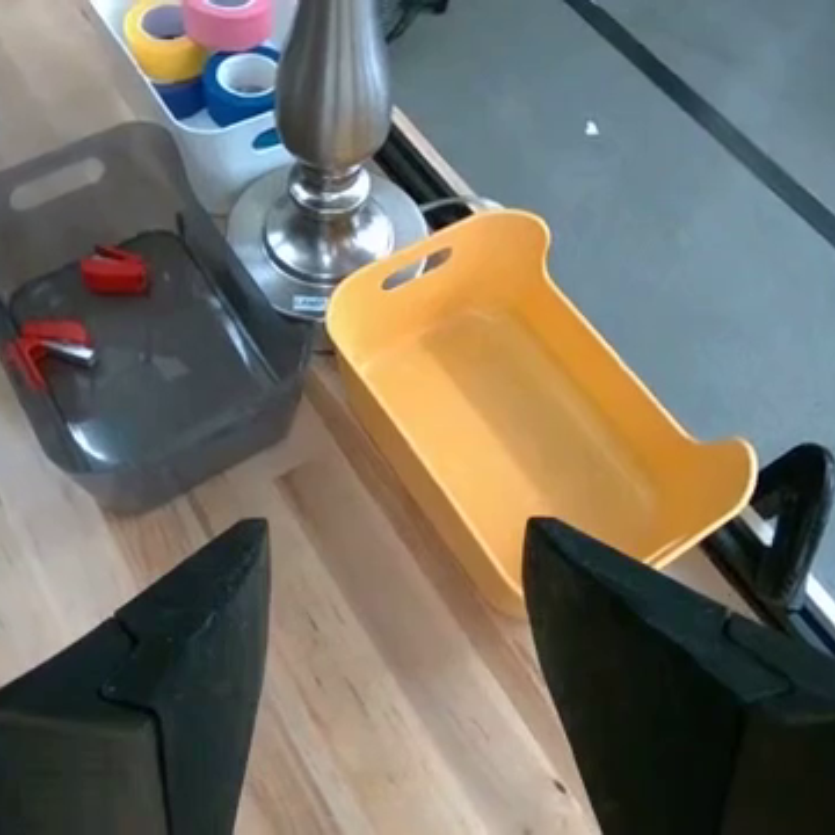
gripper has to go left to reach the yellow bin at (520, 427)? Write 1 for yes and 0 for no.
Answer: 0
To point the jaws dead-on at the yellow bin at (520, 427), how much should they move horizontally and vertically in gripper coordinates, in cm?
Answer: right: 10 cm, then down: 10 cm
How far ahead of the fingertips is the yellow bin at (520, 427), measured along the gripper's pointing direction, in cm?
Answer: 32 cm
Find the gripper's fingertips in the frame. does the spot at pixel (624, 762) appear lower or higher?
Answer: lower
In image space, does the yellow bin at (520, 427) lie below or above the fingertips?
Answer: above
